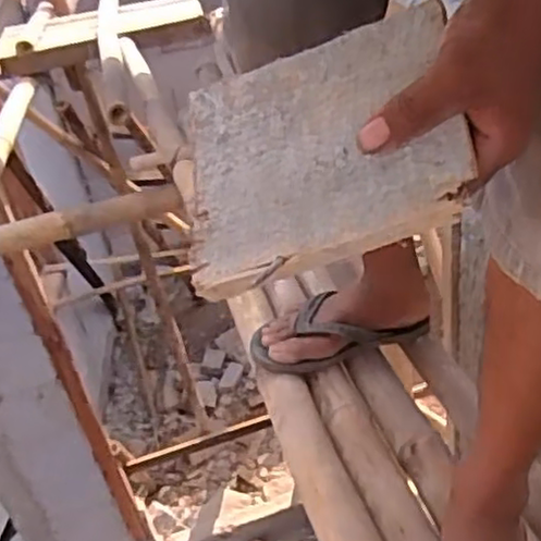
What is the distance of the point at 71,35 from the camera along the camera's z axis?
8.724ft

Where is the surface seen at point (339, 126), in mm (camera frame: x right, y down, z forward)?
(40, -81, 423)

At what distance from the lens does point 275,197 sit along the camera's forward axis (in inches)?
16.60

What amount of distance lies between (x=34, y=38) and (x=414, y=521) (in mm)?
2319

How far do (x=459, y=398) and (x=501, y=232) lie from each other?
0.450 metres

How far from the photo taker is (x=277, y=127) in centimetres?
44.6

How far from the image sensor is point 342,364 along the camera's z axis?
0.948 metres

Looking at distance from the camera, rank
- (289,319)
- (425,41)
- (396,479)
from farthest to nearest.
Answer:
(289,319) → (396,479) → (425,41)

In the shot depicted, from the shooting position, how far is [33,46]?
8.339 feet

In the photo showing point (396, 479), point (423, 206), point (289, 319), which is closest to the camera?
point (423, 206)

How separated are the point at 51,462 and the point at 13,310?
0.560 m

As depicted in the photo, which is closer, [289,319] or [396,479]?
[396,479]

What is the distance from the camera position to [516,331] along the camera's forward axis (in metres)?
0.524

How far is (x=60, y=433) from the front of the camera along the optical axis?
269.2cm

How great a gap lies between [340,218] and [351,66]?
0.099m

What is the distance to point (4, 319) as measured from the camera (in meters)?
2.534

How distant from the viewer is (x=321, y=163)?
0.416 m

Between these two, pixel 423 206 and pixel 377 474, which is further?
pixel 377 474

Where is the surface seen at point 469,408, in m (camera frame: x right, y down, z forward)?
(0.250, 0.173, 0.900)

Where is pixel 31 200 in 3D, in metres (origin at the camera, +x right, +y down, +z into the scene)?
(-0.818, -0.236, 2.708)

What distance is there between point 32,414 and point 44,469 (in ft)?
0.698

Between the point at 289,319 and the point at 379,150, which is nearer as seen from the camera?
the point at 379,150

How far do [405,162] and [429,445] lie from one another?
51.7 cm
